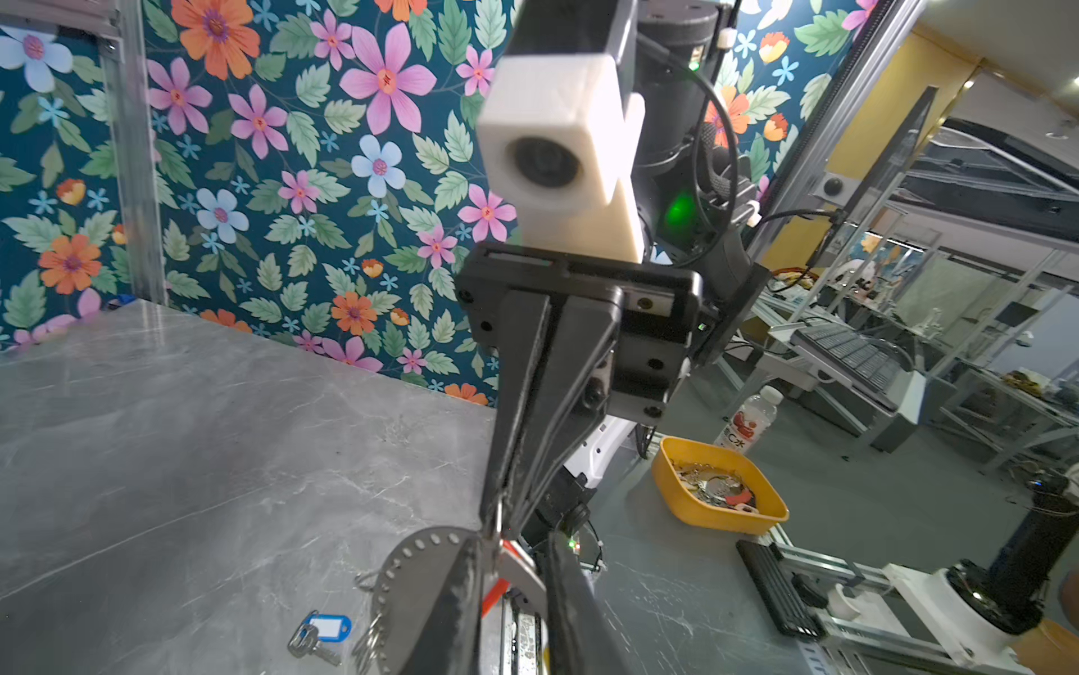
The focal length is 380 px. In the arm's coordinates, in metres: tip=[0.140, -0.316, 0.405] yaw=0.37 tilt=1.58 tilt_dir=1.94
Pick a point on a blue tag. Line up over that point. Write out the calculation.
Blue tag: pixel (335, 626)
Going straight down, the gripper lands: below the picture
Gap right in the picture ≈ -0.075 m
Gap up in the picture ≈ 0.172 m
Picture right, in the arm's axes = (cos(yaw), sin(yaw)) = (cos(0.37), sin(0.37)) = (0.932, 0.362)
Picture up, in the arm's axes = (-sin(yaw), cos(yaw)) = (-0.362, 0.932)
Move = gap right × picture right + gap up × picture up = -0.075 × (0.932, 0.362) + 0.172 × (-0.362, 0.932) = (-0.132, 0.133) m
Goal = tip + move = (0.140, -0.316) + (-0.132, 0.133) = (0.008, -0.183) m
Length of the move = √((-0.132)² + 0.133²) = 0.187 m
Lined up already (within 0.02 m)? 0.187 ≥ 0.02, so no
